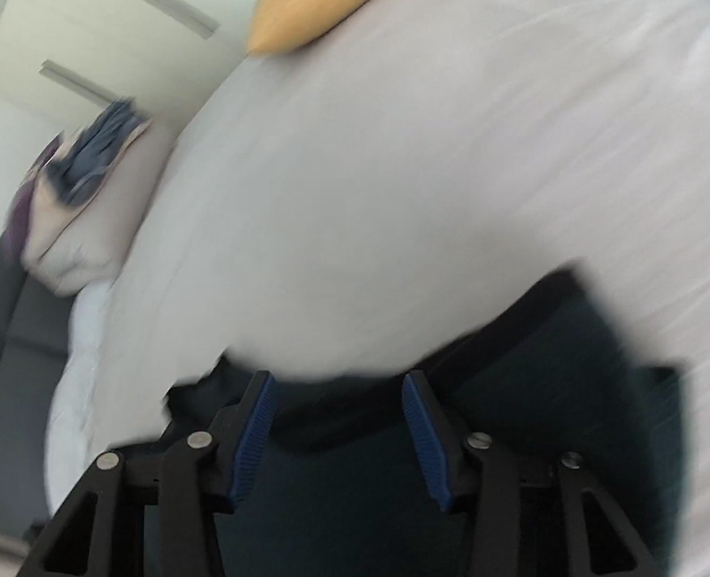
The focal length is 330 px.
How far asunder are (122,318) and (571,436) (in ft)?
2.503

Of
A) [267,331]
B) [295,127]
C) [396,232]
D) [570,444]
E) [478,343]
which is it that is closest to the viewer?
[570,444]

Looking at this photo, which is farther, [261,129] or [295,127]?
[261,129]

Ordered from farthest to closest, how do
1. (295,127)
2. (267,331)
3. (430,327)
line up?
(295,127) → (267,331) → (430,327)

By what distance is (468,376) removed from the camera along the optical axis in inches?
4.03

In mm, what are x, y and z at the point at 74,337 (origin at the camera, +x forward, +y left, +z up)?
(885, 1042, -180)

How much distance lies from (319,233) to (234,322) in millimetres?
94

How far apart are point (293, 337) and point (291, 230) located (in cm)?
8.0

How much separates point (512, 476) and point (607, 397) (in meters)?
0.042

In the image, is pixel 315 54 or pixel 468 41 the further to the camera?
pixel 315 54

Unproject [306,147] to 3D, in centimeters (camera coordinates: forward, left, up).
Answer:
(25.8, 4.0, 11.8)

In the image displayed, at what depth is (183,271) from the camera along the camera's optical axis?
0.361m

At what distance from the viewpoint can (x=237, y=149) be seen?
0.399 metres

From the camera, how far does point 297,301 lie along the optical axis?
0.189 m

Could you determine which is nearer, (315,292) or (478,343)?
(478,343)

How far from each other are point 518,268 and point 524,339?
28mm

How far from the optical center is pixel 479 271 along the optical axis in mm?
121

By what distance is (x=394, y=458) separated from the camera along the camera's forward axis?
0.361ft

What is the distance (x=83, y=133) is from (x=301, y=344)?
3.928 feet

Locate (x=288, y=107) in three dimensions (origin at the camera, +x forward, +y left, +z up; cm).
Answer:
(33.1, 7.3, 20.8)

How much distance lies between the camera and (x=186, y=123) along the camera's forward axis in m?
1.723

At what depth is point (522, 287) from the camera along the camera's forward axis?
10.6 cm

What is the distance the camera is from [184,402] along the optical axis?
22.6cm
